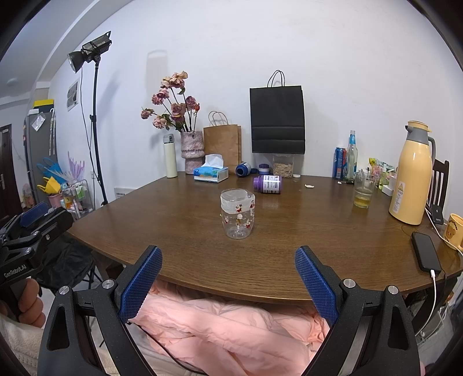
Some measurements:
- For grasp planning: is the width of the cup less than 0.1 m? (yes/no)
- Yes.
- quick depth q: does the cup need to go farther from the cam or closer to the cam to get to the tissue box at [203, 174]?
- Farther.
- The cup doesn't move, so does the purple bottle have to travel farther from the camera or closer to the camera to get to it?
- Closer.
